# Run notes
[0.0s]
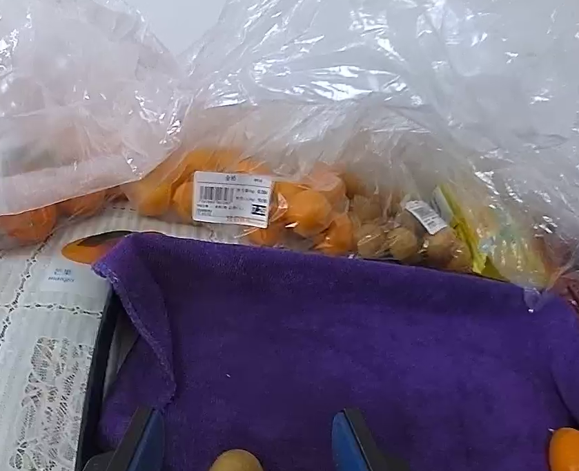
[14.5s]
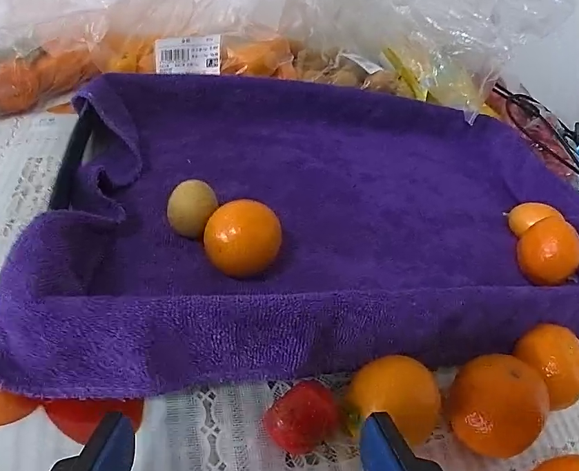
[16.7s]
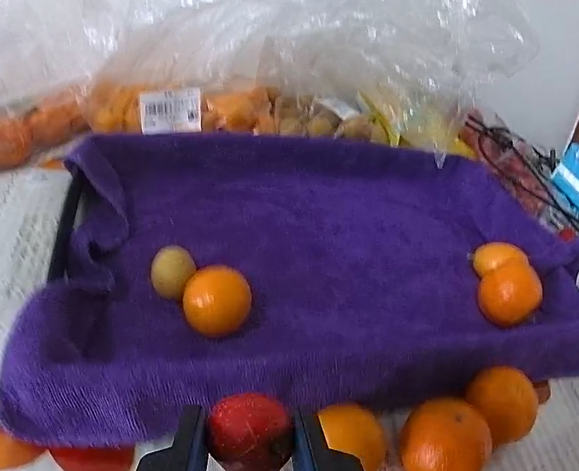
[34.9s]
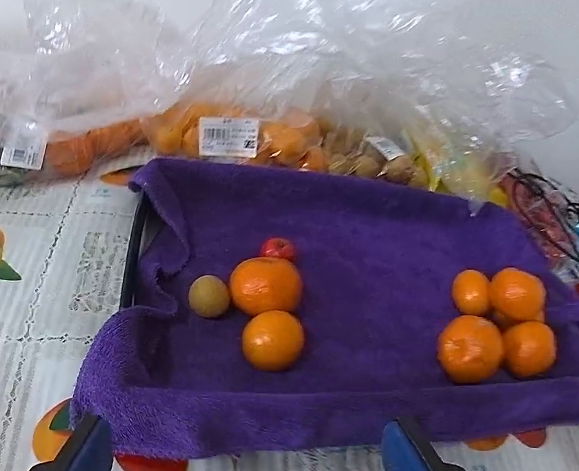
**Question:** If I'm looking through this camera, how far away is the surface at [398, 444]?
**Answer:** approx. 9.5 centimeters

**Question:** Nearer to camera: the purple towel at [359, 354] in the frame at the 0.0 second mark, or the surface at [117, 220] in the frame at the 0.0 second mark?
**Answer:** the purple towel at [359, 354] in the frame at the 0.0 second mark

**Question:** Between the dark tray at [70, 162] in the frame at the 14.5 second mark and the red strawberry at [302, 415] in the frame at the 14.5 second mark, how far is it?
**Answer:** approx. 15.6 centimeters

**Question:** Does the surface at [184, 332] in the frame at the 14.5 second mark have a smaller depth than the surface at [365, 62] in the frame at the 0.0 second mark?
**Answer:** yes

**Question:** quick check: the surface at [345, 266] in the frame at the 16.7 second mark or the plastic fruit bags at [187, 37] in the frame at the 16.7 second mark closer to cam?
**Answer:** the surface at [345, 266] in the frame at the 16.7 second mark

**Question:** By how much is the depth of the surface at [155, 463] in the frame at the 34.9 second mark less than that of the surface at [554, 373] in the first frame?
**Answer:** 8.9 centimeters

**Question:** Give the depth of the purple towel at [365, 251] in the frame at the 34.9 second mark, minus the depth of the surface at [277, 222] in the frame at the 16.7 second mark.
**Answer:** 4.9 centimeters

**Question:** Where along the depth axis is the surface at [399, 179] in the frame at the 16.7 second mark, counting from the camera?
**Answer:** approx. 36.3 centimeters

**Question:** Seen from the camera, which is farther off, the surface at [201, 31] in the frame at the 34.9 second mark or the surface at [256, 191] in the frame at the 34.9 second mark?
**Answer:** the surface at [256, 191] in the frame at the 34.9 second mark

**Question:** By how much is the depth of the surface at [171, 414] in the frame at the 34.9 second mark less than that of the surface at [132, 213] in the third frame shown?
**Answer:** 10.1 centimeters

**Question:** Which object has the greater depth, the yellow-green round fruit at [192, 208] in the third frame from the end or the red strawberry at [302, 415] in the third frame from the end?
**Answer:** the yellow-green round fruit

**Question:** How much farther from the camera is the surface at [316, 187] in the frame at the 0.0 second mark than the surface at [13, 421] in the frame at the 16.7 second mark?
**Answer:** 16.8 centimeters

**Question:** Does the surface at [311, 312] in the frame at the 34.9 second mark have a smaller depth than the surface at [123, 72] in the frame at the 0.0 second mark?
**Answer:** no

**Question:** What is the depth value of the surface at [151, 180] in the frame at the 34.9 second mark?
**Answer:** approx. 29.3 centimeters

